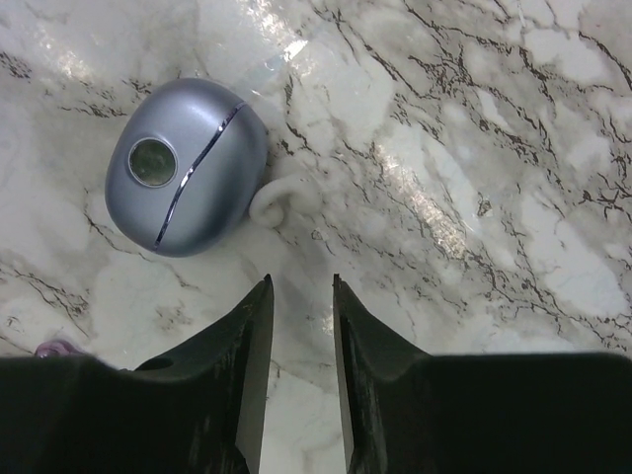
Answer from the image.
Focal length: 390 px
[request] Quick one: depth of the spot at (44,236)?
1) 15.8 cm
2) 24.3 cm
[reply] 1) 15.8 cm
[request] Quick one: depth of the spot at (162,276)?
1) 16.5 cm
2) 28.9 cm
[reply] 1) 16.5 cm
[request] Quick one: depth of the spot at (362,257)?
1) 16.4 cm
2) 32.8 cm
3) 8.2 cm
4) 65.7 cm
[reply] 1) 16.4 cm
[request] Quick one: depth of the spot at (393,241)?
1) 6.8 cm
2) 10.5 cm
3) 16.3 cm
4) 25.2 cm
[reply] 3) 16.3 cm
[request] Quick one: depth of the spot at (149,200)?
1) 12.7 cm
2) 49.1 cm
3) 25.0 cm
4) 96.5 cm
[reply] 1) 12.7 cm
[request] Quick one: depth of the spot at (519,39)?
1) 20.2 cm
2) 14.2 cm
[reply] 2) 14.2 cm
